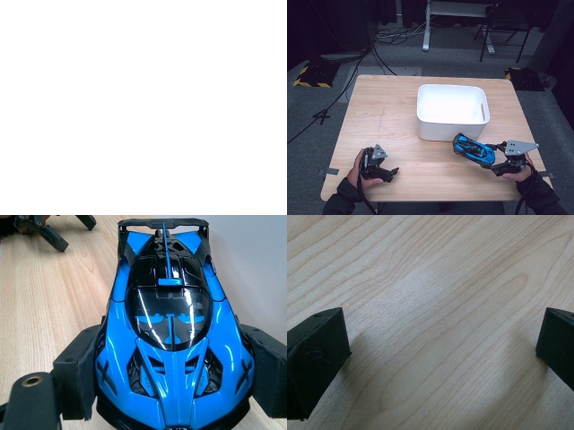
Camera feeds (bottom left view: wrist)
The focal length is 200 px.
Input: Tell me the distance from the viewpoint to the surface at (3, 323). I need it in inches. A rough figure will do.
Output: 9 in
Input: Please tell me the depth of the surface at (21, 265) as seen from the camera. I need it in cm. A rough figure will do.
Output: 30 cm
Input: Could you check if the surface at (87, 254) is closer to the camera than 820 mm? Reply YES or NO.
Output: YES
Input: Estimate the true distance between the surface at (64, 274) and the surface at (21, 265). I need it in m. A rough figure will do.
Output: 0.07 m
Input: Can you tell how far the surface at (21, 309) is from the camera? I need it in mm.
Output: 238 mm
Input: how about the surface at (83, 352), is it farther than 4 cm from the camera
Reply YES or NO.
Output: YES
